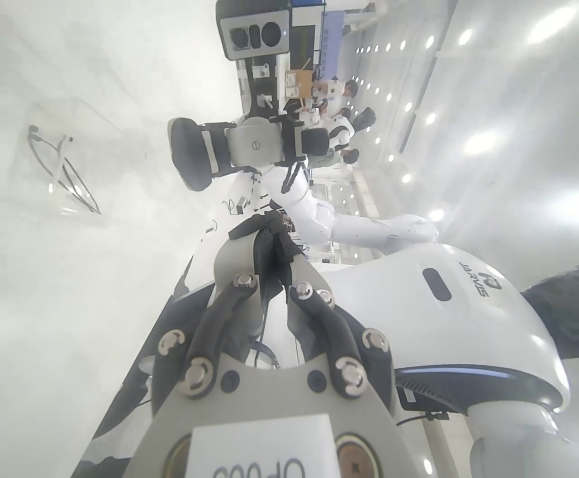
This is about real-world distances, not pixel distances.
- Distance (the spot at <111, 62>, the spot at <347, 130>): 2.327 m
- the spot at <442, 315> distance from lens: 0.335 m
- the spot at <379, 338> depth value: 0.072 m
